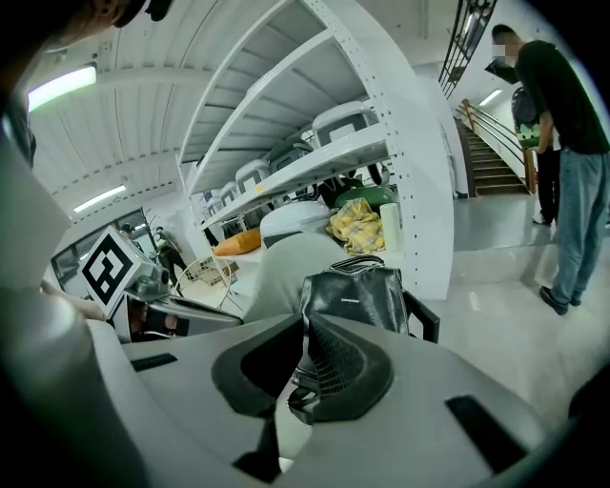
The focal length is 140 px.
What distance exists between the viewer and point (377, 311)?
0.802ft

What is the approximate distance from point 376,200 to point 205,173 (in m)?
1.355

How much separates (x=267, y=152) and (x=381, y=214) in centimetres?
122.8

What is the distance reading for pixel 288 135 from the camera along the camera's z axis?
3.378 feet

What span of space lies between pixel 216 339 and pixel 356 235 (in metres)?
0.553

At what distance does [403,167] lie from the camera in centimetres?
32.5

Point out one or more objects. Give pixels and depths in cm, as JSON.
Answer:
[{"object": "bag", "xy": [357, 294], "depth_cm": 29.6}]

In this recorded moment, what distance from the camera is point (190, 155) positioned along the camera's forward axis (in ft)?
4.037

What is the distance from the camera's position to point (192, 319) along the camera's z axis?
0.112 meters

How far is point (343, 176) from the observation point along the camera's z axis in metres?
1.086

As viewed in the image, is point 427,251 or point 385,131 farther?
point 427,251

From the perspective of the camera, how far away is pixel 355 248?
1.699 feet

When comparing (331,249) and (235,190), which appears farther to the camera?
(235,190)

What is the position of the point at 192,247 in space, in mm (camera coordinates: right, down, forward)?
(-3453, 94, 3713)

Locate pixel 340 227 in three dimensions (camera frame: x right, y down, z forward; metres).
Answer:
(0.150, -0.073, 0.608)

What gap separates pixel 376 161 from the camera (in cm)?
80.5

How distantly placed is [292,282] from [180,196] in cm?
508.4

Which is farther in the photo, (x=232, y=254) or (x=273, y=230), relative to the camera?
(x=232, y=254)
